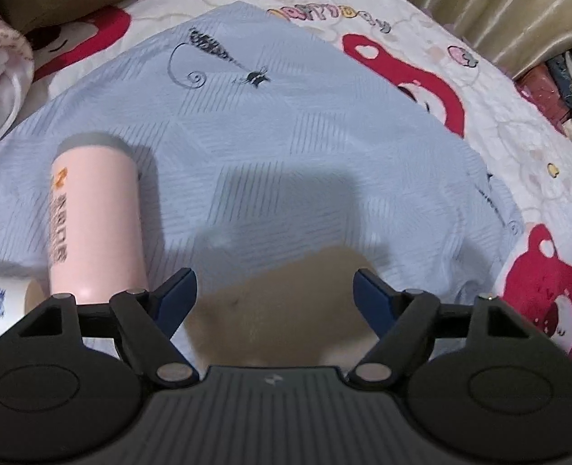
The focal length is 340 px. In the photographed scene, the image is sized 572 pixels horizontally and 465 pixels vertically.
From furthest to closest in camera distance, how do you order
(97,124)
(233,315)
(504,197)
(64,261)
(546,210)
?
(546,210) > (504,197) > (97,124) > (233,315) > (64,261)

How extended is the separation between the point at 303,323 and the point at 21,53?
12.85 inches

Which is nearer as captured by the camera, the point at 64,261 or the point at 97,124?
the point at 64,261

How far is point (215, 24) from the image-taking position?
336 millimetres

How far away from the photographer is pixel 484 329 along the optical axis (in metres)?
0.074

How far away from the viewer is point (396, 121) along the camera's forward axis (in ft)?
1.147

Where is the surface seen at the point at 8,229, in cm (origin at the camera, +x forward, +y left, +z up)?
(18.8, 20.4, -0.4)

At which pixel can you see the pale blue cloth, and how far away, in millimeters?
(313,168), 290 millimeters

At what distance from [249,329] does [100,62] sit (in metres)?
0.299

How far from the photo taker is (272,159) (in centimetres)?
28.2

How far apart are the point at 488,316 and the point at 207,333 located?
0.570ft

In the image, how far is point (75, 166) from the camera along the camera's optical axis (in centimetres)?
16.6

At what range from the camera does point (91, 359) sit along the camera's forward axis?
0.197ft

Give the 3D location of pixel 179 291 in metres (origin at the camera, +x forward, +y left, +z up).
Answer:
(0.122, 0.040, -0.022)

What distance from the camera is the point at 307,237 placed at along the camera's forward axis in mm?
261

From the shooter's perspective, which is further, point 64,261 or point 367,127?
point 367,127

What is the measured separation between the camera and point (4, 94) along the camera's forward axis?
0.194m

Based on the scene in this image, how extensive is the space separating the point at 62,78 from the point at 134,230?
0.213 metres
